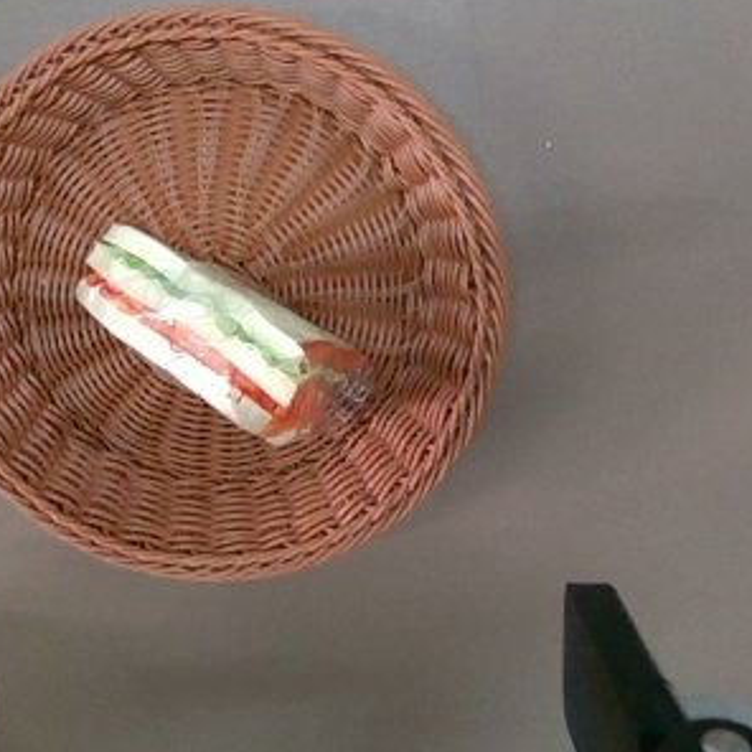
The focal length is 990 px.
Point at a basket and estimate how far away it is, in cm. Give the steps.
Position in the image: (26, 379)
Opposite edges: (186, 578), (230, 8)
Size in the image = √((230 - 186)² + (578 - 8)²) = 572 px
Physical size ≈ 29.2 cm
Distance from the camera = focal length · physical size / size in the image = 990 · 29.2 / 572 = 50.5 cm
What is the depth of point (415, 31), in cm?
52.2
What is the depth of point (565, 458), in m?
0.563
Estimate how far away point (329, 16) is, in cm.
52.1
